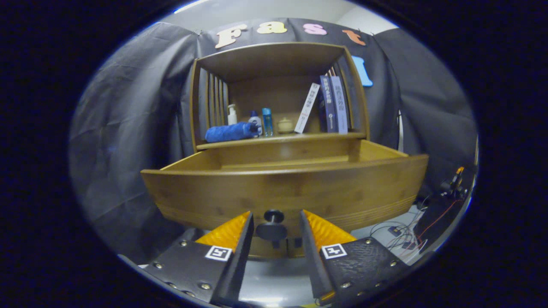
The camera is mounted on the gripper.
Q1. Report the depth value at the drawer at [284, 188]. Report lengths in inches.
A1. The drawer at [284, 188] sits about 5.9in away.

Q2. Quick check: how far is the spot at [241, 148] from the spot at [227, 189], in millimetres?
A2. Around 349mm, point to point.

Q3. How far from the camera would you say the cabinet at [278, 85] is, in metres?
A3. The cabinet at [278, 85] sits about 0.644m away.

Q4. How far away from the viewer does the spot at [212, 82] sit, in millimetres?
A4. Somewhere near 471mm.

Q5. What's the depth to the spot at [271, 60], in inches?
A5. About 17.4in from the camera.

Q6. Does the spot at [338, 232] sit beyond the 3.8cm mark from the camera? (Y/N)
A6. Y

